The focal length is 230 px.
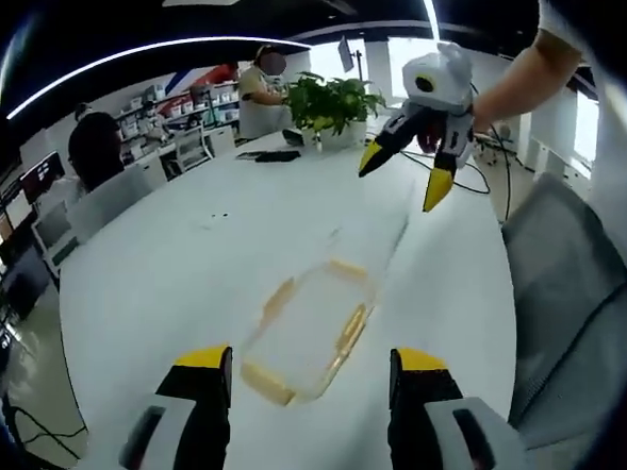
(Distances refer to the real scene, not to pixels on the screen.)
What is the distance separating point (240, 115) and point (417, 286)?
1.721m

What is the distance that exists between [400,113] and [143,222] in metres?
0.719

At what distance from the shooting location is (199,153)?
108.44 inches

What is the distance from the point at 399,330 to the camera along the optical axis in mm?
229

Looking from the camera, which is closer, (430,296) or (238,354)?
(238,354)

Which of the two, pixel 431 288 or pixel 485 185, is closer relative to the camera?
pixel 431 288

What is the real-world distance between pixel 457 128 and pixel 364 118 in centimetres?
67.7

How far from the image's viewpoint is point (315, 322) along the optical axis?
0.828 ft

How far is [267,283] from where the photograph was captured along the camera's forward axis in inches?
12.28

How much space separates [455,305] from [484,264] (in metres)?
0.115

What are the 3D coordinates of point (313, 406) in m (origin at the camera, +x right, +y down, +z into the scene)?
(0.000, 0.165, 0.170)

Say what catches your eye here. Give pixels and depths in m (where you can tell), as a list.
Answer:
- yellow latch (351, 328): 0.210 m
- white table (166, 249): 0.413 m
- clear plastic food container (307, 329)

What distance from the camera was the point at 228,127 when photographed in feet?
9.744

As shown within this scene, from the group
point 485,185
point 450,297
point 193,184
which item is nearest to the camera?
point 450,297

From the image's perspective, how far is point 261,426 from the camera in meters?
0.153

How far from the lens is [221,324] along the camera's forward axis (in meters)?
0.258

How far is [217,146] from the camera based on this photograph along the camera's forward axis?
115.28 inches

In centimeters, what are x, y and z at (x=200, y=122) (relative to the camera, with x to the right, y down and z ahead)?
(-230.3, -234.4, 379.8)
